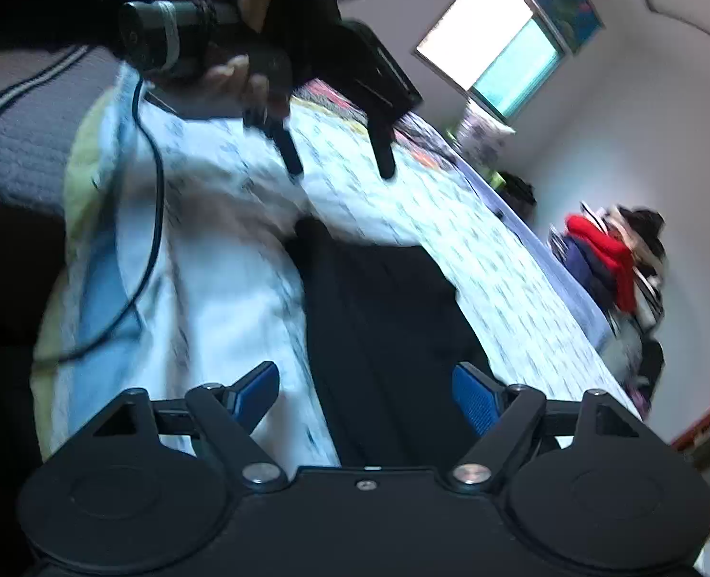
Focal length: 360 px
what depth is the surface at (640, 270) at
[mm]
It's roughly 1700 mm from the lens.
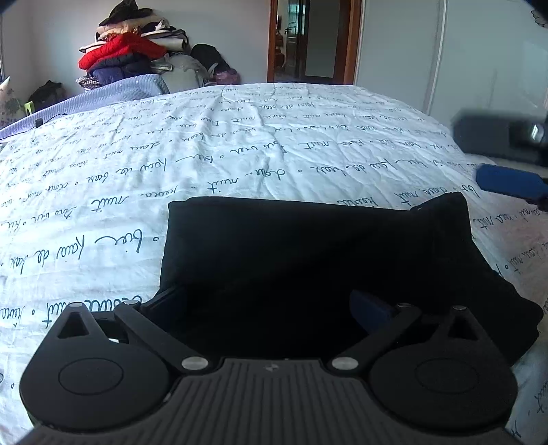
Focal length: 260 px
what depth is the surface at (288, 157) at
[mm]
It's roughly 303 mm from the lens.
